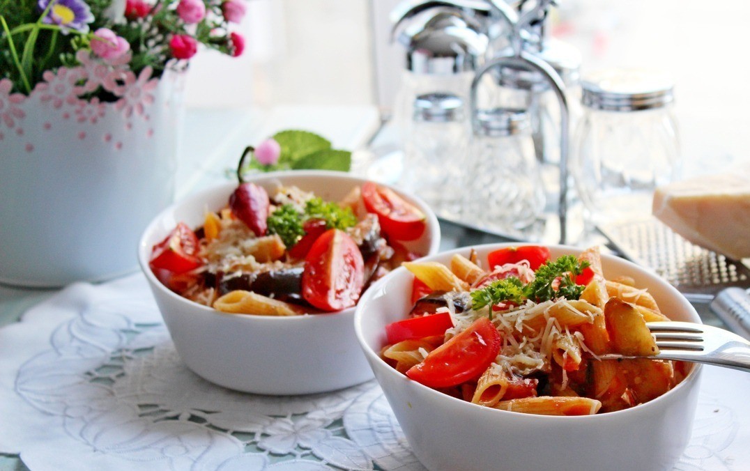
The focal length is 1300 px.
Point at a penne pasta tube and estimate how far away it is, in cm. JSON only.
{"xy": [552, 405], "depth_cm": 53.2}
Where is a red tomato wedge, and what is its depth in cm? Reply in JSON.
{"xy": [460, 357], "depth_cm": 55.4}
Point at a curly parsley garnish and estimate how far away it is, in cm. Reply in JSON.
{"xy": [539, 288], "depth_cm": 57.5}
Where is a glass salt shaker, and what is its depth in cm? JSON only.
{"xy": [624, 144], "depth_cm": 80.8}
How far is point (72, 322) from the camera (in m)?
0.725
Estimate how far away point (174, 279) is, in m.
0.674
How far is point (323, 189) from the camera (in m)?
0.778
